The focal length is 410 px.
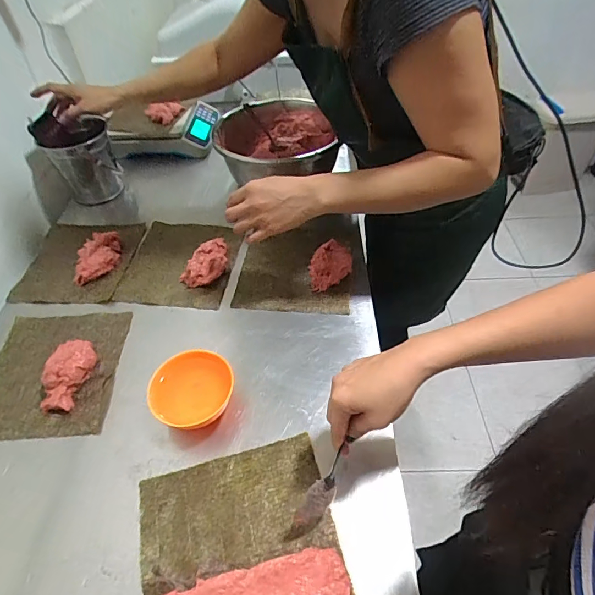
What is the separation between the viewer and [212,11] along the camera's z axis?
3.644ft

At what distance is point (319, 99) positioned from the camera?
0.653m

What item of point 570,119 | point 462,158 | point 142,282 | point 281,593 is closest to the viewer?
point 281,593

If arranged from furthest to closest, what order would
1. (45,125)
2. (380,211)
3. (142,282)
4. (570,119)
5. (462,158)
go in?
(570,119), (45,125), (142,282), (380,211), (462,158)

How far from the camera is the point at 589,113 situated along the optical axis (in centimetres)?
174.9

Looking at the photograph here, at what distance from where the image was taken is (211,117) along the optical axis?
3.589 feet

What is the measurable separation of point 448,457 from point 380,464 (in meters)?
0.946

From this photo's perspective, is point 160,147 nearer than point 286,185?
No

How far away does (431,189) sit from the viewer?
52.4cm

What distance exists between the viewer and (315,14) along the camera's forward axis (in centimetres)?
64.6

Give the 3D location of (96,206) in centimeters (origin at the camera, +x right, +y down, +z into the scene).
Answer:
(-42.5, -19.2, 86.0)

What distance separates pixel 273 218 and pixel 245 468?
0.315m

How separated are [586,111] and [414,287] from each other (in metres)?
1.468

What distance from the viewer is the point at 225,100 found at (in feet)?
4.277

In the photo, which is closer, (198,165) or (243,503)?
(243,503)

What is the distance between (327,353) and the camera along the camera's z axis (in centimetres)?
58.3

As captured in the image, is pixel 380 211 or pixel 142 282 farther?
pixel 142 282

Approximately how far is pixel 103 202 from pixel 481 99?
0.736 meters

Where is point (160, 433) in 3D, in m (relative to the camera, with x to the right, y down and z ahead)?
(-0.173, 0.171, 0.514)

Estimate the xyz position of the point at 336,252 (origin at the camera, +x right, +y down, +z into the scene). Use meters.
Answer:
(0.065, -0.076, 0.677)

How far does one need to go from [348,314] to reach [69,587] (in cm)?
46.0

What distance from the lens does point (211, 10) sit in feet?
3.645

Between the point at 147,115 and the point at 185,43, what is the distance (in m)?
0.516
